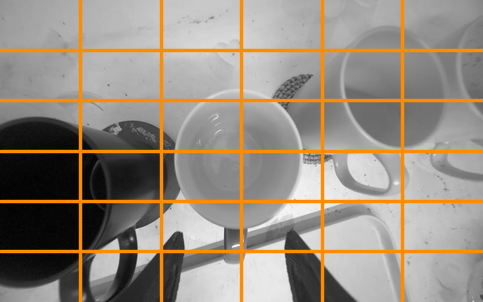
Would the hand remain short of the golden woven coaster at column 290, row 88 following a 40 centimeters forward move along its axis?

no

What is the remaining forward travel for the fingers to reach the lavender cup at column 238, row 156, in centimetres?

11.2 centimeters

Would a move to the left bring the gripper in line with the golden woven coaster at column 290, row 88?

no

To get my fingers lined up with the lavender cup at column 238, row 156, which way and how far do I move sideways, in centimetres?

right by 0.5 centimeters

